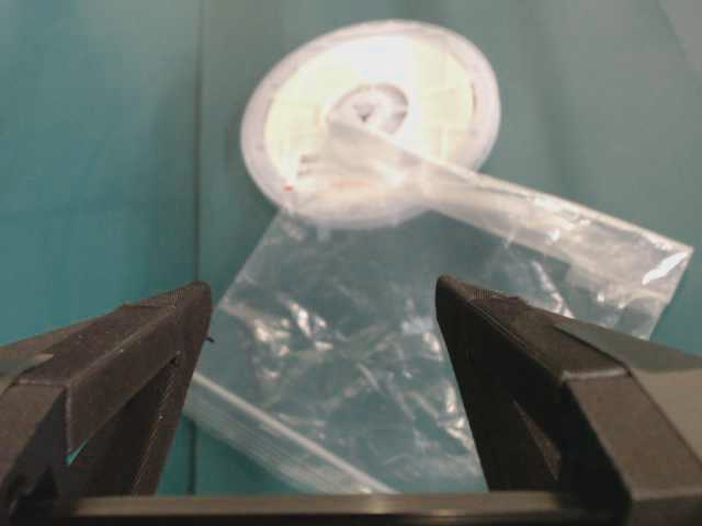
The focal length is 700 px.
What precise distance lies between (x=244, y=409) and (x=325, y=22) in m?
0.290

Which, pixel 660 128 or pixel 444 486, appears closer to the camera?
pixel 444 486

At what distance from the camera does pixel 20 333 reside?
0.419 m

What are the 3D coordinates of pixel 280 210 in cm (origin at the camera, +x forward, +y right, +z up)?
(41.7, -3.5, 2.9)

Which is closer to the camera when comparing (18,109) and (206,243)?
(206,243)

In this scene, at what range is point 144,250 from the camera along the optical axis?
0.429 metres

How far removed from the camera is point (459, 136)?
414mm

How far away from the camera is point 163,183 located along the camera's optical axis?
45.6 cm

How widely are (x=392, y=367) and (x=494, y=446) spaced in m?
0.222

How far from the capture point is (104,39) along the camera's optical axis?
1.832 feet

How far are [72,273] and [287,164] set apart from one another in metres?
0.150

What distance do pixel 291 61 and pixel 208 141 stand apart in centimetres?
8.0

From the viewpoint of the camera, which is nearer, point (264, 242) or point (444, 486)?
point (444, 486)

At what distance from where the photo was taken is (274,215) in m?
0.419

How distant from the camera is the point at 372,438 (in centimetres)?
33.1

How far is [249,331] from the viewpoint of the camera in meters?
0.378

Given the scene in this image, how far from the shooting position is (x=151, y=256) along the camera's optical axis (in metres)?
0.425

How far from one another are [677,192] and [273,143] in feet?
0.776

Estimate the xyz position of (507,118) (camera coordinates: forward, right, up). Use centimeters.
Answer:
(41.8, 10.1, 8.4)

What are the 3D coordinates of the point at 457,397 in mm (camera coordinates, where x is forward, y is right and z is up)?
(333, 57, -66)

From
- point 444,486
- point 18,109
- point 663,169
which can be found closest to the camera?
point 444,486

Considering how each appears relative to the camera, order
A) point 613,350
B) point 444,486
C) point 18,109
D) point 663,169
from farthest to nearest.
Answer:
point 18,109
point 663,169
point 444,486
point 613,350

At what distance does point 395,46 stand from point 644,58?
0.509 feet
